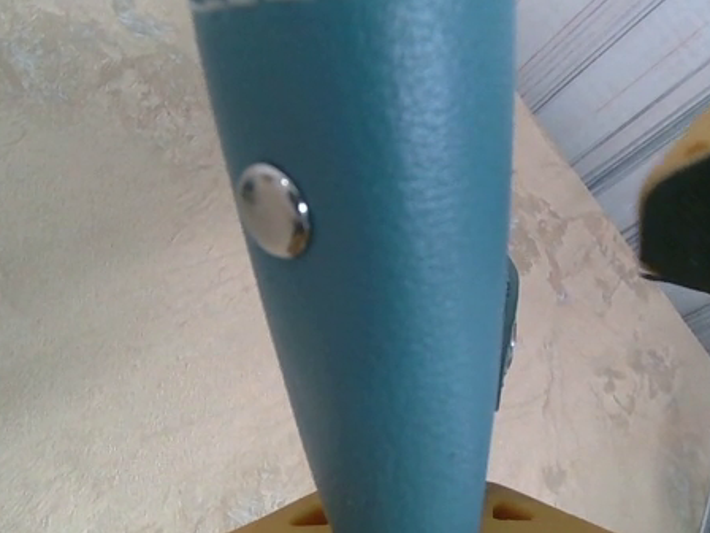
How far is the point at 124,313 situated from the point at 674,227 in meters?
0.219

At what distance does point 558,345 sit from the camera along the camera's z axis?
0.439 m

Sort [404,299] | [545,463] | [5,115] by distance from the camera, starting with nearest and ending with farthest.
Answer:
[404,299] < [5,115] < [545,463]

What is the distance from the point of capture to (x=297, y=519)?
8.0 cm

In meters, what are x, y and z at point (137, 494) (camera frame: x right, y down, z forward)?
(-0.079, 0.083, 0.227)

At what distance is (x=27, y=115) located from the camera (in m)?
0.283

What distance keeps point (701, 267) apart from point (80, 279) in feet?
0.753

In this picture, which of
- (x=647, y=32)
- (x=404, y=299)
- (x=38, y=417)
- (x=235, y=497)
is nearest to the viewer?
(x=404, y=299)

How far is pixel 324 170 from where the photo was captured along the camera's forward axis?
0.038 metres

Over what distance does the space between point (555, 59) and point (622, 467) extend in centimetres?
44.2

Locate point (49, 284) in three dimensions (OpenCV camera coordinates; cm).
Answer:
(-11.8, 0.7, 24.9)

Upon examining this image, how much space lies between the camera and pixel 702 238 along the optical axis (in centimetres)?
10.4

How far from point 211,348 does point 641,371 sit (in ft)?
1.227

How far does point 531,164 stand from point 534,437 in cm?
28.1

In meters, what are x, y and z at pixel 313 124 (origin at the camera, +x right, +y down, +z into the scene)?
(-0.002, -0.008, 0.037)

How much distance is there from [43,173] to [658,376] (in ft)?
1.554

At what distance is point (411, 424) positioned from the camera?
0.044 m

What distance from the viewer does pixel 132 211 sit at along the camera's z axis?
0.946 ft

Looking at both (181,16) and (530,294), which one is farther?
(530,294)

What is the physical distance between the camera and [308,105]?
0.120ft

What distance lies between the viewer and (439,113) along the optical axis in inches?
1.45

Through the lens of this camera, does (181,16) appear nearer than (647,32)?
Yes

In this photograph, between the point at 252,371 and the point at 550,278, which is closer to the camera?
the point at 252,371
